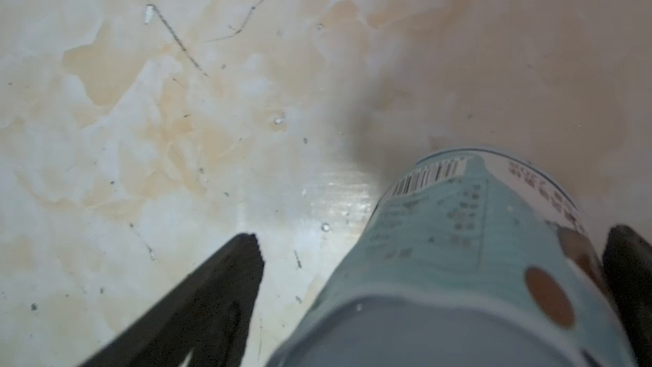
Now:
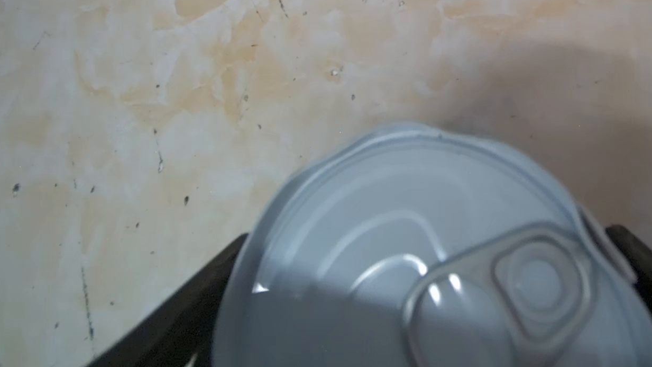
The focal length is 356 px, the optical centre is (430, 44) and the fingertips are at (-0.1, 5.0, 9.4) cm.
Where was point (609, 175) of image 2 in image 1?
[576, 147]
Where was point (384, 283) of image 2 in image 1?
out of view
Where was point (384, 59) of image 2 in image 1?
[322, 92]
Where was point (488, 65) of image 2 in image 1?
[430, 70]
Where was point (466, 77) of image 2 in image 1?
[411, 89]
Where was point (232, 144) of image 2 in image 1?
[209, 217]
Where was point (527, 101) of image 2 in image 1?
[480, 97]
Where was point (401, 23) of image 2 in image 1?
[326, 48]
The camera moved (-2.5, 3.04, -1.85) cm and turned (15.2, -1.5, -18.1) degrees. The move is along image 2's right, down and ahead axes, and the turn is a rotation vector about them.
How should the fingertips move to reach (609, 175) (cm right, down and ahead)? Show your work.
Match in image 1: (576, 147)
Lens distortion: small
Corrected for the turn = (576, 147) rotated by (-15.2, 1.5, 18.1) degrees = (547, 312)
Shift in y = 312 - 175 = 137 px
Pixels from centre = 312 - 44 = 268 px
Depth = (focal length · move down - pixels from centre · move ahead) / shift = (356 · 3.04 - 268 · (-1.85)) / 137 = (1082.24 - (-495.8)) / 137 = 1578.04 / 137 = 11.5 cm
Right of the camera ≈ 5.8 cm
Down from the camera ≈ 4.0 cm
From the fingertips = (right, down, depth) - fingertips = (5.8, 4.0, 11.5) - (-0.1, 5.0, 9.4) = (5.9, -1.0, 2.1) cm
Is that point where the fingertips would close? no
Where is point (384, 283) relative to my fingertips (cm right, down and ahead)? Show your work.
Match in image 1: out of view, so can't triangulate
Estimated depth ≈ 6.6 cm
Right of the camera ≈ -0.9 cm
Down from the camera ≈ 4.2 cm
From the fingertips = (right, down, depth) - fingertips = (-0.9, 4.2, 6.6) - (-0.1, 5.0, 9.4) = (-0.8, -0.8, -2.8) cm
Is that point where the fingertips would close? no
